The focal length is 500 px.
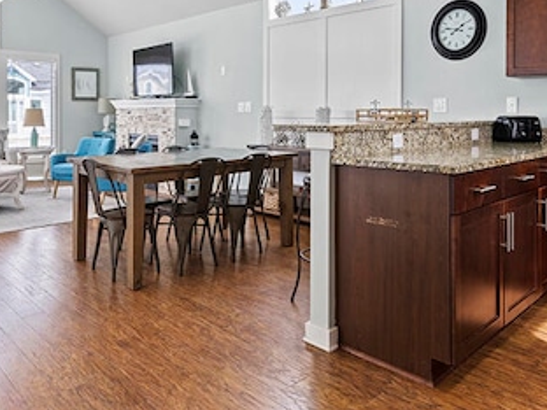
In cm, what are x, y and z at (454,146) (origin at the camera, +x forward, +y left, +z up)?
(329, -113, 40)

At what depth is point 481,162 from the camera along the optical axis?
2.33 m

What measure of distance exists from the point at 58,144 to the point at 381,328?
7599 millimetres

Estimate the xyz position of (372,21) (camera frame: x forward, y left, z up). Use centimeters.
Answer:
(480, -96, 181)

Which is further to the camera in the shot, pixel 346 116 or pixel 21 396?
pixel 346 116

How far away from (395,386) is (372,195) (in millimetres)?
790

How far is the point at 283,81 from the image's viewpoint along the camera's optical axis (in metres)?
5.83

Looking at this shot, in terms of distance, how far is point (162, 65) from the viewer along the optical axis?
23.8ft

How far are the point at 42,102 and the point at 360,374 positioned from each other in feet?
25.2

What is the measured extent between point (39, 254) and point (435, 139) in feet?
10.00

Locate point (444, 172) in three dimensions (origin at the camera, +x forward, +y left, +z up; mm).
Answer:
(2086, -670, 146)

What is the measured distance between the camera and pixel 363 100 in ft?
16.5

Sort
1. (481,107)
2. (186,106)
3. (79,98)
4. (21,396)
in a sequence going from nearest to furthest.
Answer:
(21,396), (481,107), (186,106), (79,98)

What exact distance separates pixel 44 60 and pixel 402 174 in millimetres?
7620

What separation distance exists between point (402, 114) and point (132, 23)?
552 cm

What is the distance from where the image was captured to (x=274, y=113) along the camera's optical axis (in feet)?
19.6

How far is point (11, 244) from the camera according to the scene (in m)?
4.15

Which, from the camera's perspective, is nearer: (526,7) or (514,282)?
(514,282)

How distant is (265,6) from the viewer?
585cm

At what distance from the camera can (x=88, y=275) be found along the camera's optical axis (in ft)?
11.3

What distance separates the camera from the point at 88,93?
28.4 feet

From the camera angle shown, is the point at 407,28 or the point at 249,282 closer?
the point at 249,282

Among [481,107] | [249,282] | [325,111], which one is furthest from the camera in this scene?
[325,111]
